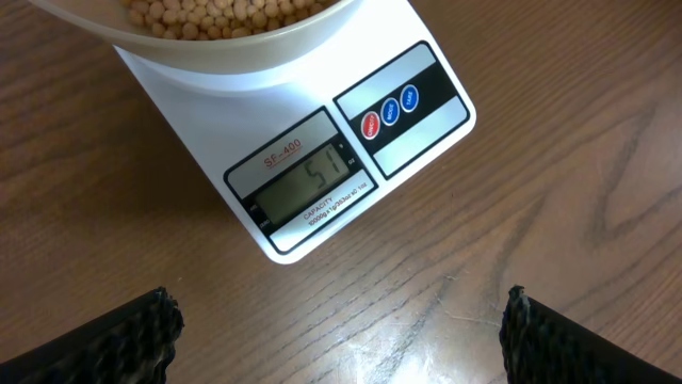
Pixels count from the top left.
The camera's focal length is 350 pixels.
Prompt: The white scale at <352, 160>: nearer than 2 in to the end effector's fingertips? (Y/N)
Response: N.

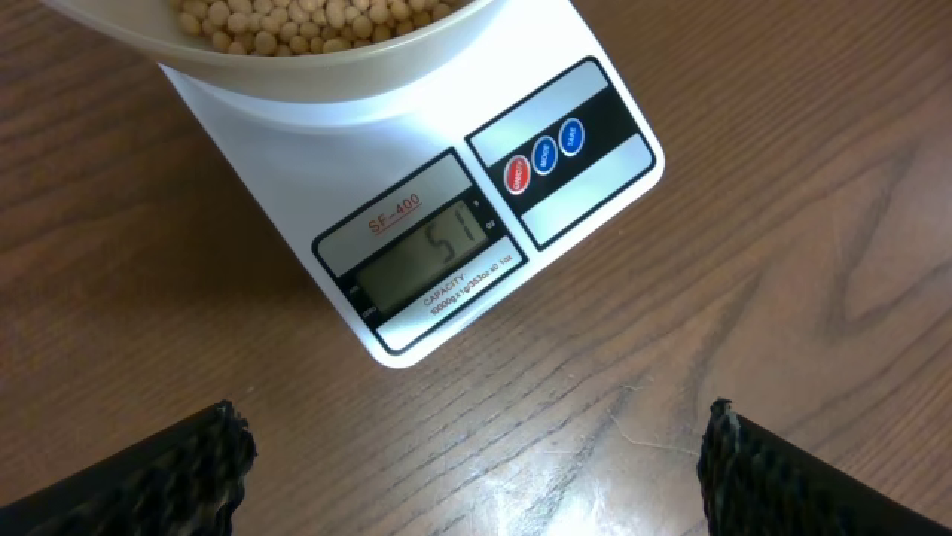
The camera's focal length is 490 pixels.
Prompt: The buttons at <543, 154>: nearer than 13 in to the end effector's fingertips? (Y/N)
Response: Y.

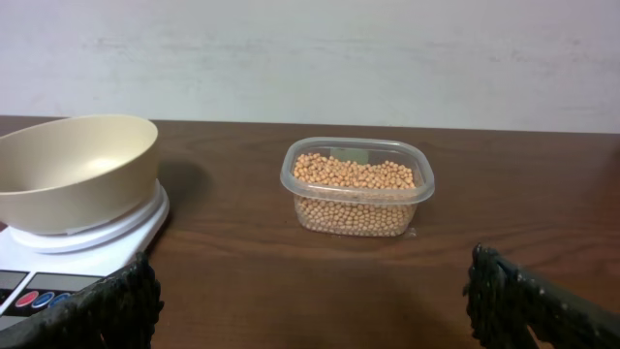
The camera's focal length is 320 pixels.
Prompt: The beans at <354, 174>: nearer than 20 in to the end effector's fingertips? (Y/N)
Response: Y.

